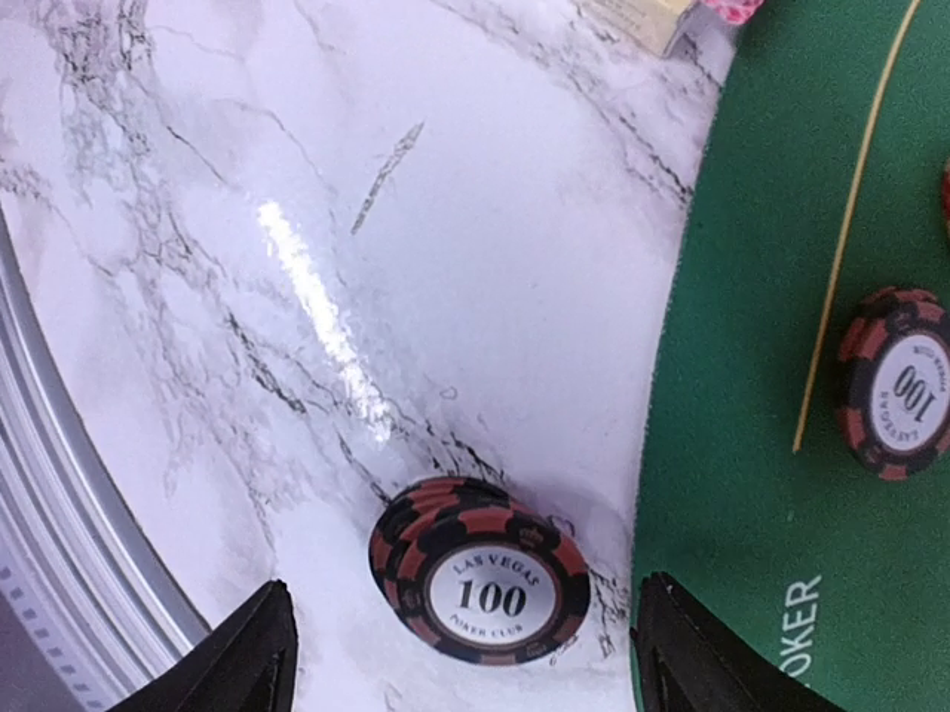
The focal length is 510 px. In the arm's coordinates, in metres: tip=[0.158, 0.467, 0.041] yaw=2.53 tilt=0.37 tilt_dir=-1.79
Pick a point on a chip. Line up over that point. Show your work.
Chip: pixel (895, 355)
Going straight down, the gripper lands at: (471, 603)
Gap right in the picture ≈ 0.089 m
Gap up in the picture ≈ 0.052 m
Picture right, in the arm's axes = (cos(yaw), sin(yaw)) = (cos(2.53), sin(2.53)) = (-0.819, 0.574)
Picture up, in the arm's axes = (-sin(yaw), cos(yaw)) = (-0.574, -0.819)
Move = gap right × picture right + gap up × picture up = 0.089 × (-0.819, 0.574) + 0.052 × (-0.574, -0.819) = (-0.103, 0.008) m
New position = tip + move = (0.158, 0.467) + (-0.103, 0.008) = (0.055, 0.475) m
Distance to move = √((-0.103)² + 0.008²) = 0.103 m
Lined up before the move (within 0.02 m)? 0.103 ≥ 0.02, so no
